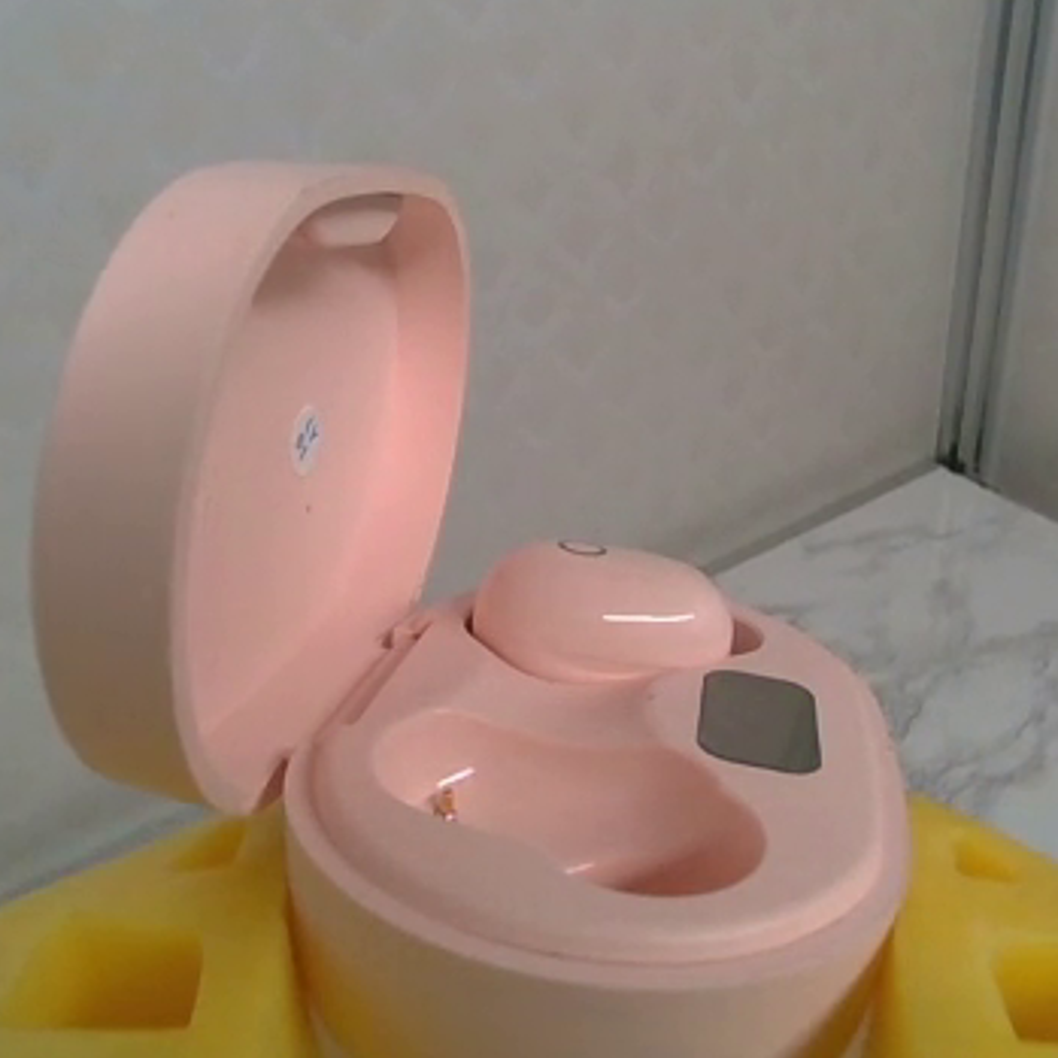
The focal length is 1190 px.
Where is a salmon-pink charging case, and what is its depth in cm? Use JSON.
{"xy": [595, 898], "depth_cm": 6.0}
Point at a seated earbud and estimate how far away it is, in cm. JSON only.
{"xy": [568, 610], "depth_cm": 8.9}
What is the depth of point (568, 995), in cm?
5.7
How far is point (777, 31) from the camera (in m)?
0.72
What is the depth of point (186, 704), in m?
0.06
